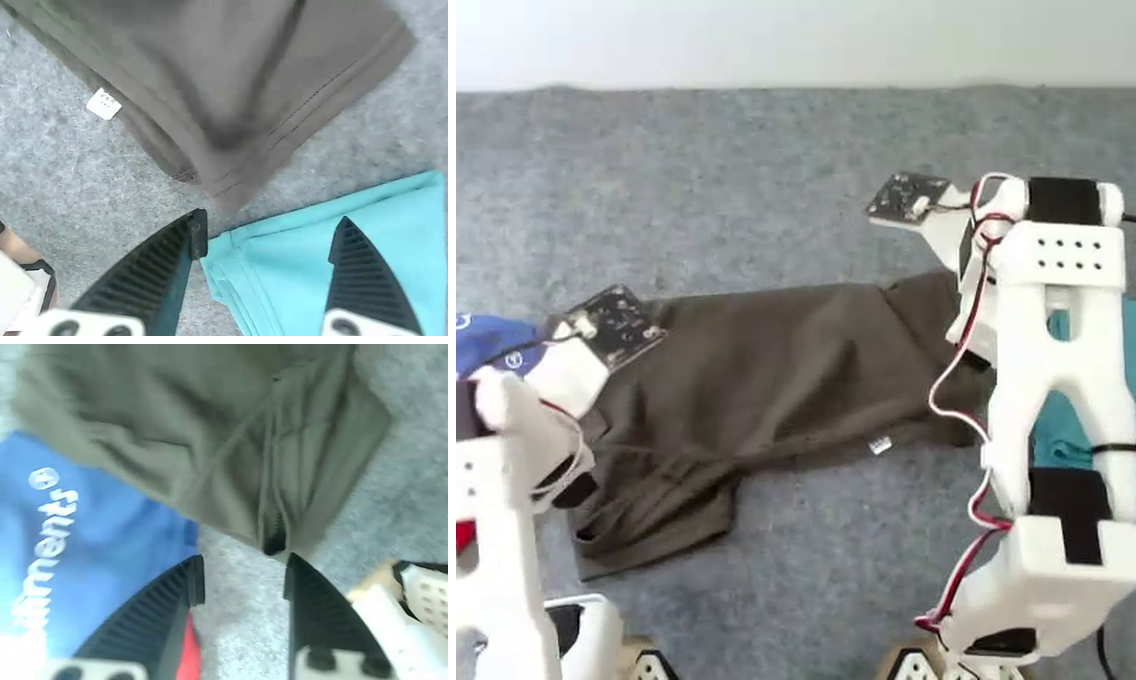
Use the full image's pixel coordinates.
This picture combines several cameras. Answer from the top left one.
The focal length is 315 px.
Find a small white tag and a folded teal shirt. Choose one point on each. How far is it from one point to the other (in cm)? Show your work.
Small white tag: pixel (104, 104), depth ≈ 19.5 cm
Folded teal shirt: pixel (315, 252), depth ≈ 21.4 cm
Difference across the image ≈ 16.6 cm
Depth difference = 21.4 − 19.5 = 1.9 cm
Distance = √(difference across the image² + depth difference²) = √(16.6² + 1.9²) = 16.7 cm
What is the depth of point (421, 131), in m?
0.20
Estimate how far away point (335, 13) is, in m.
0.17
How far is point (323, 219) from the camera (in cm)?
21.3
